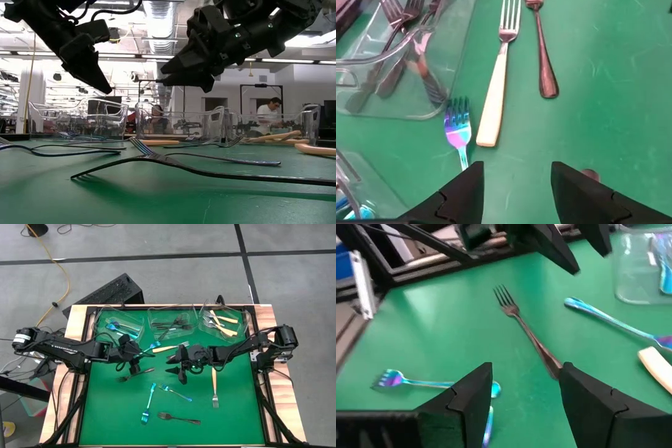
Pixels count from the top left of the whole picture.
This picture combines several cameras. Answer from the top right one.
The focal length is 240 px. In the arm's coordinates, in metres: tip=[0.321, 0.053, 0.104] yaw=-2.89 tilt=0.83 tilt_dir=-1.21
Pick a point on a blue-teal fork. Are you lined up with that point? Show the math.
Blue-teal fork: pixel (457, 132)
Going straight down, the gripper lands at: (522, 208)
Error right in the picture ≈ -0.057 m
Error up in the picture ≈ 0.067 m
Picture right, in the arm's axes = (cos(yaw), sin(yaw)) = (cos(-2.89), sin(-2.89)) = (-0.969, -0.249)
Picture up, in the arm's axes = (-sin(yaw), cos(yaw)) = (0.249, -0.969)
Move = error right × picture right + error up × picture up = -0.057 × (-0.969, -0.249) + 0.067 × (0.249, -0.969) = (0.072, -0.051) m
Goal = tip + move = (0.321, 0.053) + (0.072, -0.051) = (0.393, 0.002) m
Length of the move = √(0.072² + (-0.051)²) = 0.088 m
Lined up (within 0.02 m)? 0.088 ≥ 0.02, so no
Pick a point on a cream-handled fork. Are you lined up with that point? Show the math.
Cream-handled fork: pixel (497, 77)
Going straight down, the gripper lands at: (522, 208)
Error right in the picture ≈ -0.020 m
Error up in the picture ≈ 0.132 m
Picture right, in the arm's axes = (cos(yaw), sin(yaw)) = (cos(-2.89), sin(-2.89)) = (-0.969, -0.249)
Picture up, in the arm's axes = (-sin(yaw), cos(yaw)) = (0.249, -0.969)
Move = error right × picture right + error up × picture up = -0.020 × (-0.969, -0.249) + 0.132 × (0.249, -0.969) = (0.052, -0.123) m
Goal = tip + move = (0.321, 0.053) + (0.052, -0.123) = (0.373, -0.070) m
Length of the move = √(0.052² + (-0.123)²) = 0.134 m
Lined up (within 0.02 m)? 0.134 ≥ 0.02, so no
